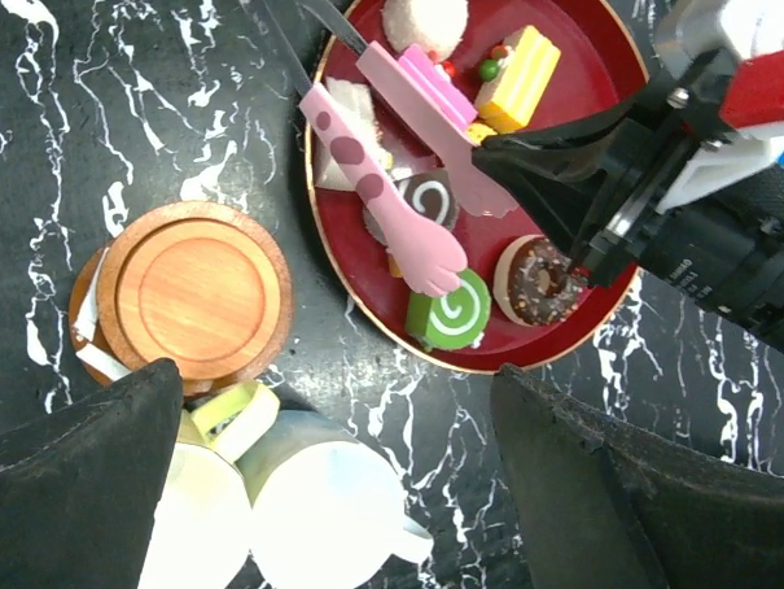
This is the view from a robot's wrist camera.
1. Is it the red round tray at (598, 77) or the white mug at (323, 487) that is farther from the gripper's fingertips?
red round tray
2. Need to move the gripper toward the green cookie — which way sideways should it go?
right
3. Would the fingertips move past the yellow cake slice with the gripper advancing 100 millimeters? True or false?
false
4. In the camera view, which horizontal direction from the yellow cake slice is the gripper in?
left
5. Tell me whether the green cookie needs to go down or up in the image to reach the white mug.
down
